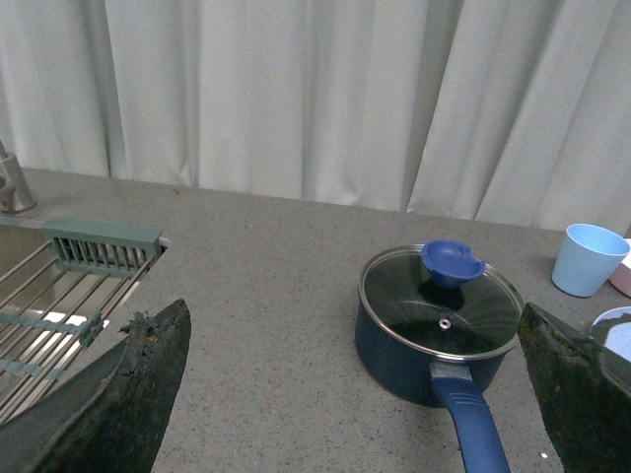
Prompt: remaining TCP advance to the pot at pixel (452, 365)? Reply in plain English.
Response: The pot at pixel (452, 365) lies ahead of the gripper tips, along the gripper axis, by 0.161 metres.

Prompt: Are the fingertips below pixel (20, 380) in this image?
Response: No.

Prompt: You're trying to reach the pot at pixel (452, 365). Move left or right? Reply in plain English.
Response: To center on the pot at pixel (452, 365), the arm must translate right.

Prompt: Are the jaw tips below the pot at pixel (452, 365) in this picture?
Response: No.

